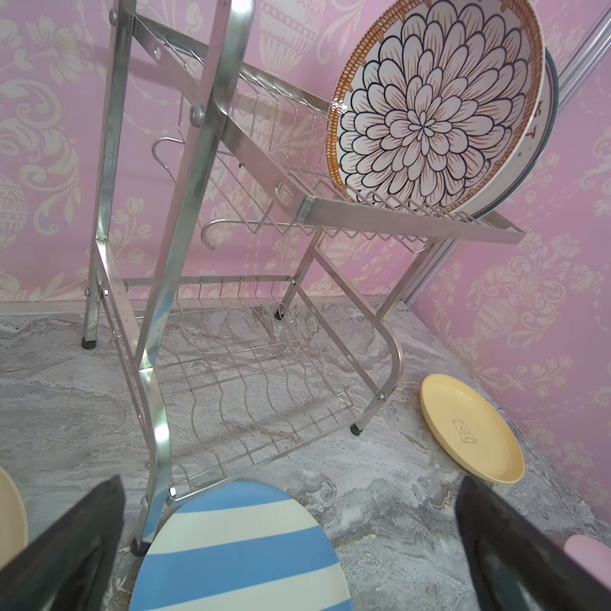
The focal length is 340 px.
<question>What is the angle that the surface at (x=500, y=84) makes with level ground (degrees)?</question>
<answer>76 degrees.</answer>
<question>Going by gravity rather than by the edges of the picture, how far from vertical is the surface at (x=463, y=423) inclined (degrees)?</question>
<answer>87 degrees.</answer>
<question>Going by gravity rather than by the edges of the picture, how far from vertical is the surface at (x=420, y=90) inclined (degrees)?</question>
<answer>4 degrees.</answer>
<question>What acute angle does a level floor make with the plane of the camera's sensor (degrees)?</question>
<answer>58 degrees.</answer>
